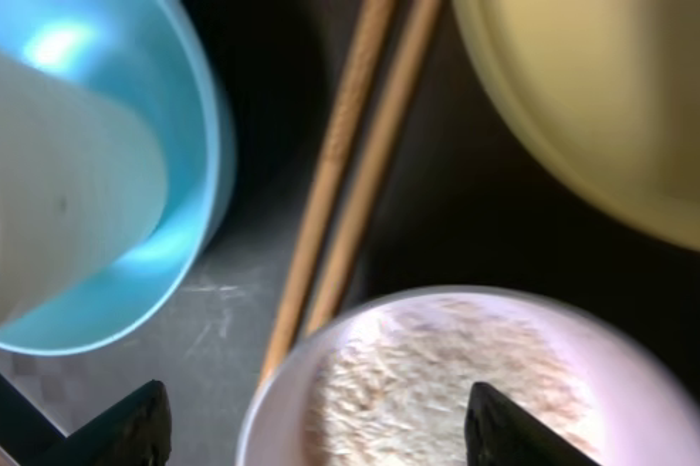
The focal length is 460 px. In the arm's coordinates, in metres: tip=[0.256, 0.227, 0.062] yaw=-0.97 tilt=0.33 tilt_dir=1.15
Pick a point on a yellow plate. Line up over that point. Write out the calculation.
Yellow plate: pixel (626, 80)
Spot straight below the gripper: (345, 330)
Offset right in the image ≈ 0.083 m
Offset up in the image ≈ 0.081 m
Image right, in the arm's axes = (cos(yaw), sin(yaw)) = (cos(-0.97), sin(-0.97)) = (0.565, -0.825)
Image up, in the arm's axes = (-sin(yaw), cos(yaw)) = (0.825, 0.565)
Move = offset right × image right + offset up × image up = 0.083 × (0.565, -0.825) + 0.081 × (0.825, 0.565) = (0.114, -0.023) m
New position = tip + move = (0.256, 0.227) + (0.114, -0.023) = (0.370, 0.204) m
Length of the move = √(0.114² + (-0.023)²) = 0.116 m
Lined up before the move (within 0.02 m)? 0.116 ≥ 0.02, so no
